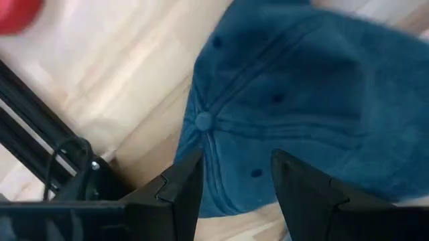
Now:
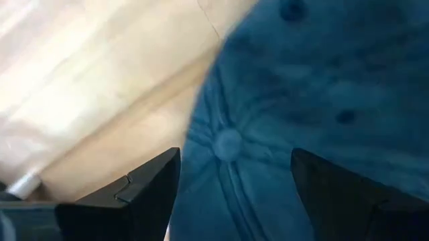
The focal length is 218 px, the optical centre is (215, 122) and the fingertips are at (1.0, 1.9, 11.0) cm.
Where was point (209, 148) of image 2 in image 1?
[193, 123]
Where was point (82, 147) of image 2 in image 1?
[135, 132]
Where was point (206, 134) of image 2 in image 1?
[192, 115]
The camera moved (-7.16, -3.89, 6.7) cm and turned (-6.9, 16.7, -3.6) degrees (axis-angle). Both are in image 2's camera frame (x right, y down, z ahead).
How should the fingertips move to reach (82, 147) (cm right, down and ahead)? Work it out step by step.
Match in image 1: (135, 132)
Lens distortion: small
Corrected for the turn = (135, 132) rotated by (6.9, -16.7, 3.6) degrees = (51, 97)
Disparity in y = 97 - 147 = -50 px
Pixels from centre = 97 - 122 = -25 px
Depth = (focal length × move down - pixels from centre × move ahead) / disparity = (218 × (-3.89) - (-25) × 6.7) / (-50) = (-848.02 - (-167.5)) / (-50) = -680.52 / (-50) = 13.6 cm
Right of the camera = (x - centre x) × depth / focal length = (82 - 215) × 13.6 / 218 = -8.3 cm
Down from the camera = (y - centre y) × depth / focal length = (147 - 122) × 13.6 / 218 = 1.6 cm
From the fingertips = (right, down, depth) - fingertips = (-8.3, 1.6, 13.6) - (1.0, 1.9, 11.0) = (-9.3, -0.3, 2.6) cm
Between the fingers? no
